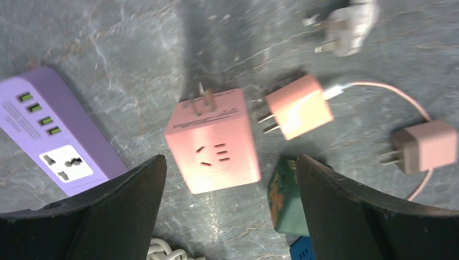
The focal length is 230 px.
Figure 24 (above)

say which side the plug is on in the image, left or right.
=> right
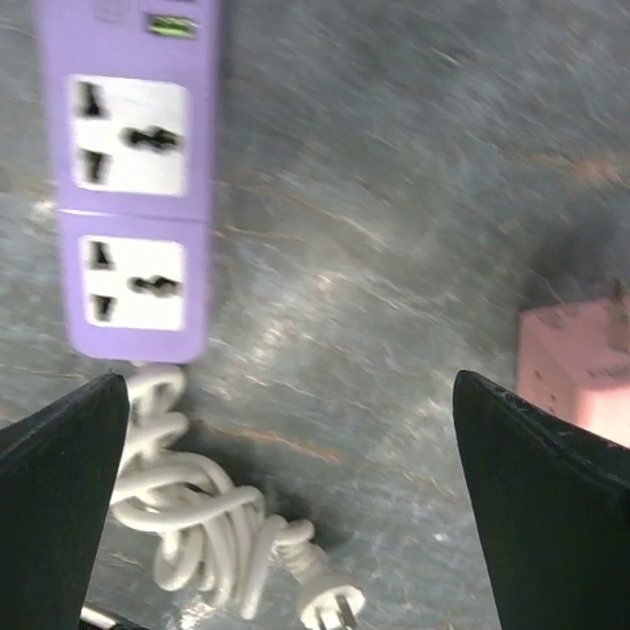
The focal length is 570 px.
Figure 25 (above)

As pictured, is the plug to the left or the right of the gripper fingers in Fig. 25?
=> right
